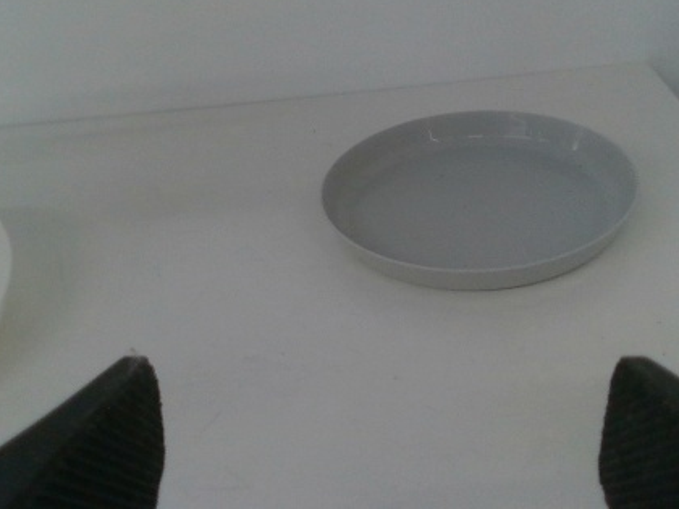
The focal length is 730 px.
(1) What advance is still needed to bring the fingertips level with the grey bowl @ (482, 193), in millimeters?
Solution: I'd say 333 millimeters.
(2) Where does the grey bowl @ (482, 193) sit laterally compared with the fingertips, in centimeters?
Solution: Roughly 7.9 centimeters to the right for the grey bowl @ (482, 193).
